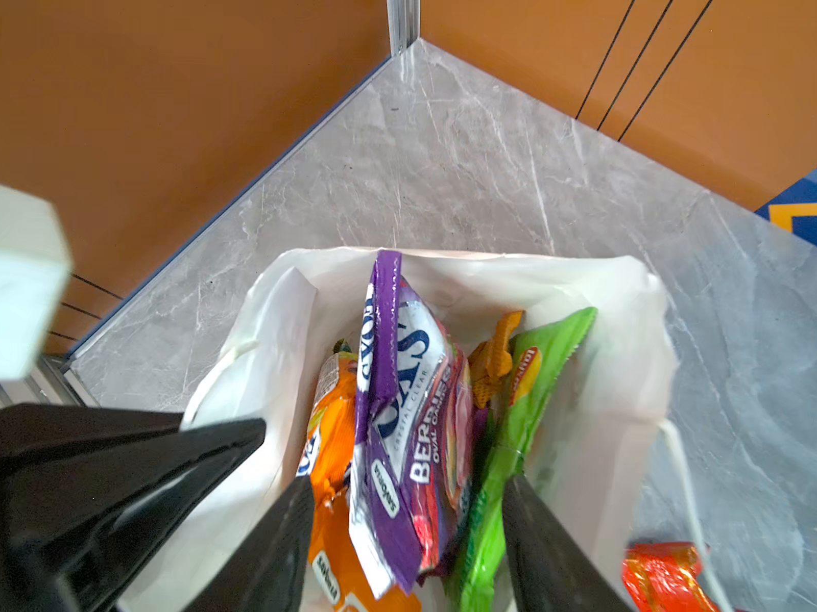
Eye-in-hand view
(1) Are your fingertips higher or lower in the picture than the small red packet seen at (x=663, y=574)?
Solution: The fingertips are higher in the picture.
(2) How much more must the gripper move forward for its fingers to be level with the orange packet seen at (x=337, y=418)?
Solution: Approx. 5.8 centimeters.
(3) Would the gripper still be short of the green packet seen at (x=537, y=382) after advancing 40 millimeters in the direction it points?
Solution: Yes.
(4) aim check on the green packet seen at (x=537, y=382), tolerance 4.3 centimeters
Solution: No.
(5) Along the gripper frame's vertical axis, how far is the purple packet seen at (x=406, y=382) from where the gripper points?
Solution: For the arm to point straight at the purple packet seen at (x=406, y=382), its up/down shift in the end effector's frame is 2.1 centimeters down.
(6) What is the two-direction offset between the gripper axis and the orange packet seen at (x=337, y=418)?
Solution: In gripper coordinates, pointing the fingers straight at the orange packet seen at (x=337, y=418) calls for a shift of 3.1 centimeters to the left and 3.2 centimeters down.
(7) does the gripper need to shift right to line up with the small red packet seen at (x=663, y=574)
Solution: Yes.
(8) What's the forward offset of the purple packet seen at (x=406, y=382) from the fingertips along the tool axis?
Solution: Something like 6.8 centimeters.
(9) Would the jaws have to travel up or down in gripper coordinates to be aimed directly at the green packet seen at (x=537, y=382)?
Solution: In the tool frame, pointing straight at the green packet seen at (x=537, y=382) requires the gripper to move down.
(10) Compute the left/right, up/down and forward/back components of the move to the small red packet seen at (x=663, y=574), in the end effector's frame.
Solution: Move 22.7 centimeters to the right, 25.1 centimeters down and 10.2 centimeters forward.
